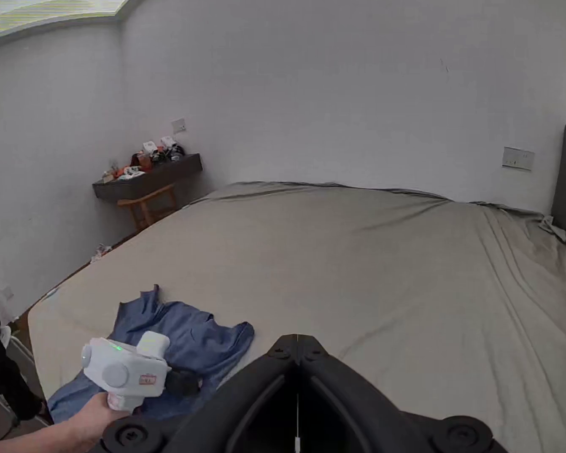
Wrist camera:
The surface at (292, 72) appears at a camera distance of 1.13 metres.
The range from the camera to the surface at (299, 211) is 1.07 metres.
The surface at (311, 202) and the surface at (286, 117) sit about 0.53 metres from each other.
Relative to the camera, the surface at (286, 117) sits at a depth of 1.27 metres.
Of the surface at (176, 198) and the surface at (311, 202), the one with the larger depth is the surface at (176, 198).
In the depth comparison of the surface at (233, 245) and the surface at (398, 385), the closer one is the surface at (398, 385).
The surface at (233, 245) lies at a distance from the surface at (299, 211) of about 0.35 metres.
